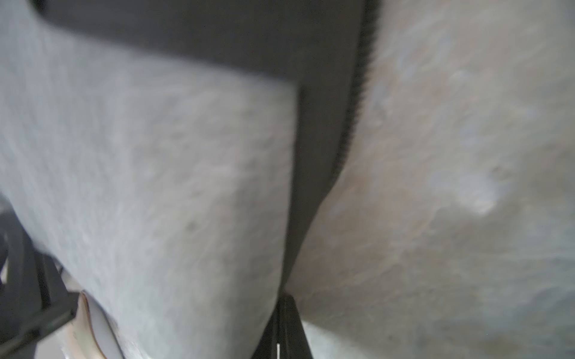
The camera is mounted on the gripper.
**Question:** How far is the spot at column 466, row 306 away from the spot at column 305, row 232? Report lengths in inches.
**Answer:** 2.1 in

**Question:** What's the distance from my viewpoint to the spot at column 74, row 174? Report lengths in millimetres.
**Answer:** 90 mm

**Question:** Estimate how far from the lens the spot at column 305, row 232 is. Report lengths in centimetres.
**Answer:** 8.1 cm

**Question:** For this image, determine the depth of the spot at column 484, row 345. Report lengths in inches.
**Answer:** 2.4 in

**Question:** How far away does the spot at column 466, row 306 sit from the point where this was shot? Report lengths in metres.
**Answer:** 0.062 m

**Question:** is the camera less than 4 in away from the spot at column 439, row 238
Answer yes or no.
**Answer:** Yes

